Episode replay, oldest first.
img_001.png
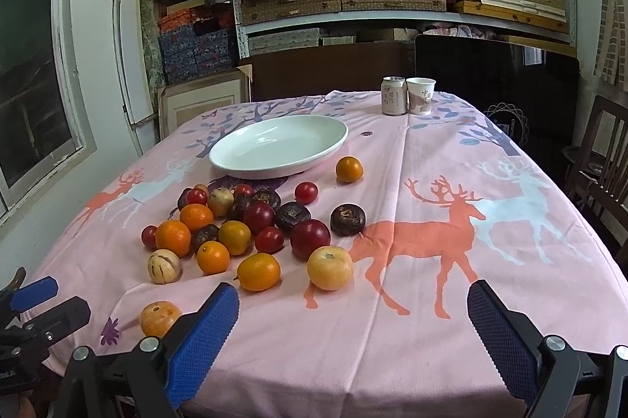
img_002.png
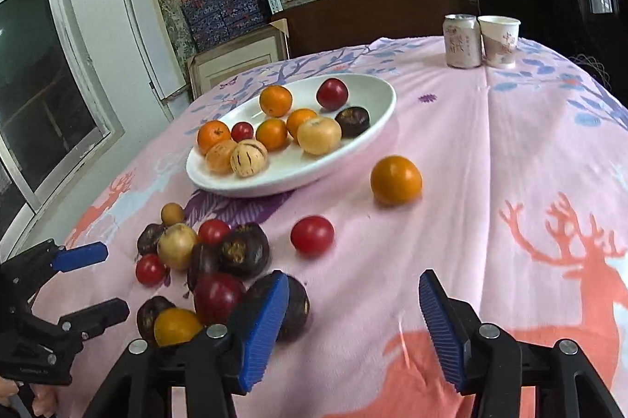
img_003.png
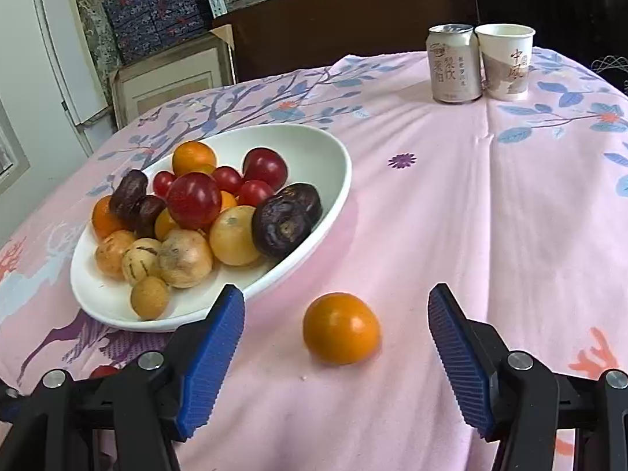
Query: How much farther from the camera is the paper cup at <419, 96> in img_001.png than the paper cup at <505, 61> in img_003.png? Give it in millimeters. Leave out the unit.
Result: 279
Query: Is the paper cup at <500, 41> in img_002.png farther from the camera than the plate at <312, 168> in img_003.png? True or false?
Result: true
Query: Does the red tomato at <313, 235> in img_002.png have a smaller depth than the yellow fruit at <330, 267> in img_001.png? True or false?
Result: true
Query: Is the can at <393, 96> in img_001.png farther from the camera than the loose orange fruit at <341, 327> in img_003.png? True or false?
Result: true
